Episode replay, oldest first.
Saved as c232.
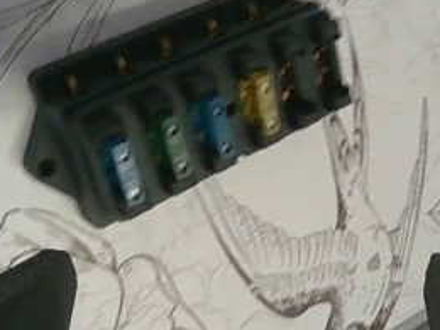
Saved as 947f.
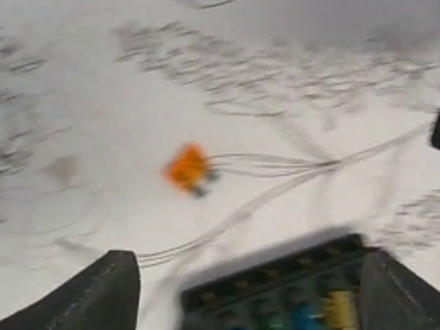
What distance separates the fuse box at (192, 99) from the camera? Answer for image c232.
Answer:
18.8 cm
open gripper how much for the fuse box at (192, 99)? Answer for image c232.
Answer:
5.0 cm
